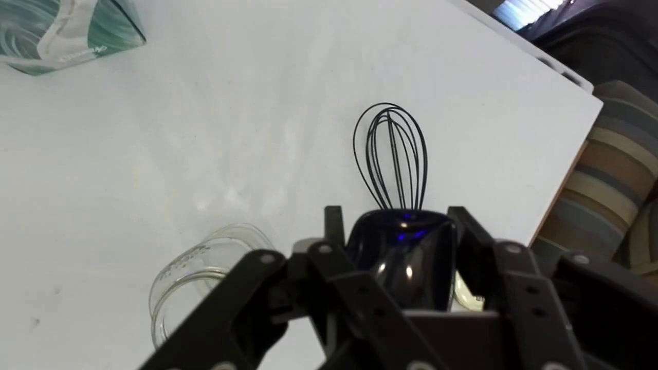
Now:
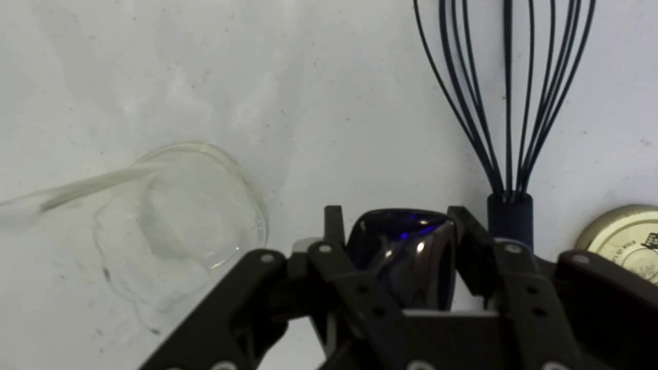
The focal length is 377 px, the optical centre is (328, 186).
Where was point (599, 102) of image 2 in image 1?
[447, 197]
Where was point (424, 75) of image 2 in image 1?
[362, 186]
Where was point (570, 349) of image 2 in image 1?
on the gripper
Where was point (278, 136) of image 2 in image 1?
[286, 220]
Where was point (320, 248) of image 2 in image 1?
on the gripper
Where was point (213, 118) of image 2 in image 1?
[250, 211]
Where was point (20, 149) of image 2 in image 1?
[129, 233]
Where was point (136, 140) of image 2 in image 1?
[203, 225]
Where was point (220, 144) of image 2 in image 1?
[253, 225]
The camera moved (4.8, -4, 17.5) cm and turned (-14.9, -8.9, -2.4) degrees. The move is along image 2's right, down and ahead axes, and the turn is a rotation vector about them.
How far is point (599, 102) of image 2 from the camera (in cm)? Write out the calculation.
Match in image 1: (447, 197)
Lens distortion: small
With the camera's turn undone = (447, 197) rotated by (14.9, 8.9, 2.4) degrees = (521, 101)
Disparity in x = 521 − 599 = -78 px
Pixels from centre = 521 − 328 = 193 px
Depth = (focal length × move right − pixels from centre × move ahead) / disparity = (377 × 4.8 − 193 × 17.5) / (-78) = (1809.6 − 3377.5) / (-78) = -1567.9 / (-78) = 20.1 cm
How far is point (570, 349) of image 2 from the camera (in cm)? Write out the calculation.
Match in image 1: it moves with the camera, so can't triangulate
Depth ≈ 7.4 cm
